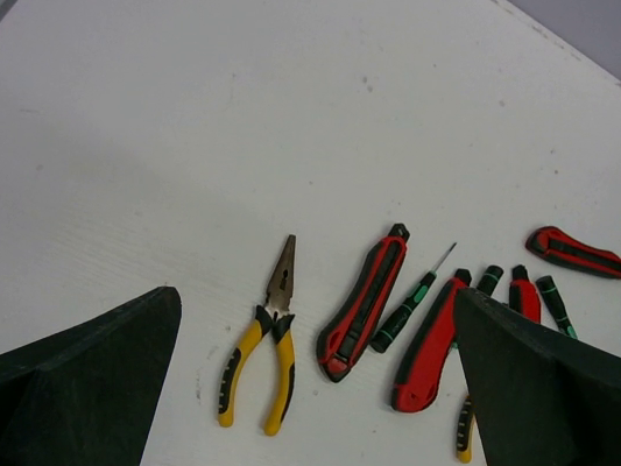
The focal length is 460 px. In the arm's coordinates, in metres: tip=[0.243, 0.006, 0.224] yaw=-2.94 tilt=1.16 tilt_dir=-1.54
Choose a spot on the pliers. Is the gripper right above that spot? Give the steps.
Pliers: pixel (272, 320)
Where the gripper would land: (220, 333)
Gap right in the image ≈ 0.039 m
Gap up in the image ≈ 0.011 m
Image right, in the arm's axes = (cos(yaw), sin(yaw)) = (cos(-2.94), sin(-2.94)) = (-0.980, -0.200)
Image up, in the arm's axes = (-sin(yaw), cos(yaw)) = (0.200, -0.980)
Move = gap right · image right + gap up · image up = 0.039 · (-0.980, -0.200) + 0.011 · (0.200, -0.980) = (-0.036, -0.019) m
Goal = tip + move = (0.243, 0.006) + (-0.036, -0.019) = (0.207, -0.013) m
Length of the move = √((-0.036)² + (-0.019)²) = 0.041 m
Lined up (within 0.02 m)? 0.041 ≥ 0.02, so no
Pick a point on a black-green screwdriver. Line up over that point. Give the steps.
Black-green screwdriver: pixel (397, 318)
Where the gripper would land: (220, 333)
Gap right in the image ≈ 0.156 m
Gap up in the image ≈ 0.017 m
Image right, in the arm's axes = (cos(yaw), sin(yaw)) = (cos(-2.94), sin(-2.94)) = (-0.980, -0.200)
Image up, in the arm's axes = (-sin(yaw), cos(yaw)) = (0.200, -0.980)
Move = gap right · image right + gap up · image up = 0.156 · (-0.980, -0.200) + 0.017 · (0.200, -0.980) = (-0.149, -0.048) m
Goal = tip + move = (0.243, 0.006) + (-0.149, -0.048) = (0.094, -0.042) m
Length of the move = √((-0.149)² + (-0.048)²) = 0.157 m
Lined up already (within 0.02 m)? 0.157 ≥ 0.02, so no
